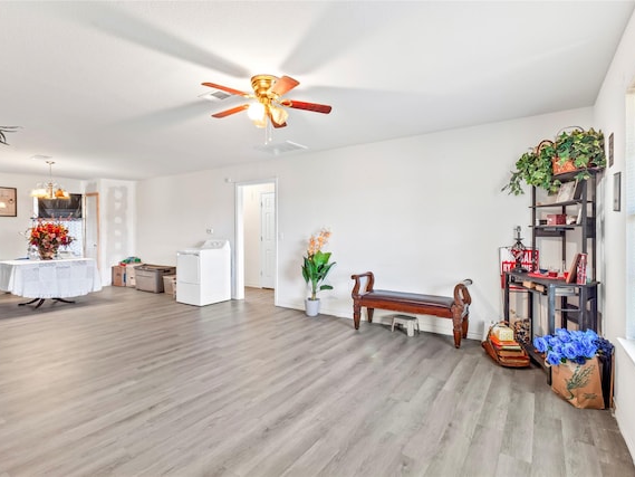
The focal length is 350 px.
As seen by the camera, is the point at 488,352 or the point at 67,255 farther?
the point at 67,255

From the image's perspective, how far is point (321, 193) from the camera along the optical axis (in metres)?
5.24

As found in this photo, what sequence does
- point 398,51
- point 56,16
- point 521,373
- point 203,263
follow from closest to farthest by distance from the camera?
point 56,16 → point 398,51 → point 521,373 → point 203,263

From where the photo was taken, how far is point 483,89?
9.94ft

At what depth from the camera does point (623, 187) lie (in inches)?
89.2

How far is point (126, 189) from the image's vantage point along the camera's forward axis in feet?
26.4

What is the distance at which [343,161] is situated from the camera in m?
5.03

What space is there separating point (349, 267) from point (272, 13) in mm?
3565

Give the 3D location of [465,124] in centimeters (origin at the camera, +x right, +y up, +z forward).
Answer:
(168, 129, 397)

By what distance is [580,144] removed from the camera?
115 inches

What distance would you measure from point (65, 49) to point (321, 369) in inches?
122

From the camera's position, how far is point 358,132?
168 inches

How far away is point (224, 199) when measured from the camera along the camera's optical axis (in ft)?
21.2

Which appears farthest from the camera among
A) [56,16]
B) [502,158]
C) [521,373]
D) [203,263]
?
[203,263]

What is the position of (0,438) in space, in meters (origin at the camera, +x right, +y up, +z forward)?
(-1.90, -1.20, 2.04)

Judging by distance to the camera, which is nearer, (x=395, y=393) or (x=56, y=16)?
(x=56, y=16)

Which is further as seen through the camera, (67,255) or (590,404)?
(67,255)

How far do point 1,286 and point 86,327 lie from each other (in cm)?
209

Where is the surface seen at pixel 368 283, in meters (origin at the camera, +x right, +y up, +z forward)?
(0.67, -0.59, 4.59)

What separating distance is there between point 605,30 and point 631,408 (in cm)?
223

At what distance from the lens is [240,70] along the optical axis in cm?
260

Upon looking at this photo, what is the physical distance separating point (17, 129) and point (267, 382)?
4050 millimetres

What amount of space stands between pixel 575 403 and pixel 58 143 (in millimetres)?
6240
